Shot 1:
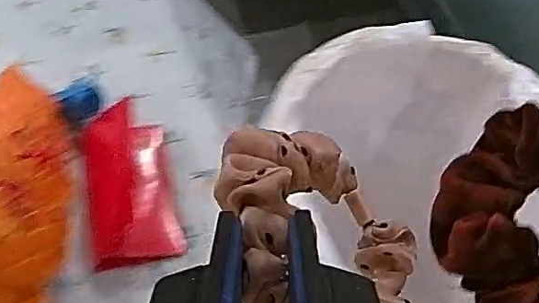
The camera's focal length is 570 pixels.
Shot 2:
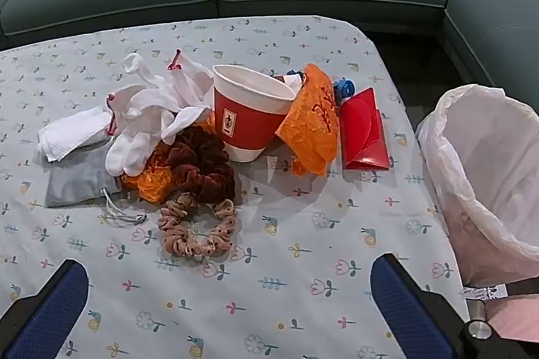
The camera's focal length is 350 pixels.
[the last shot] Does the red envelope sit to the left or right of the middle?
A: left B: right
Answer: B
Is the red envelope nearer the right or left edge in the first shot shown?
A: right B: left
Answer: B
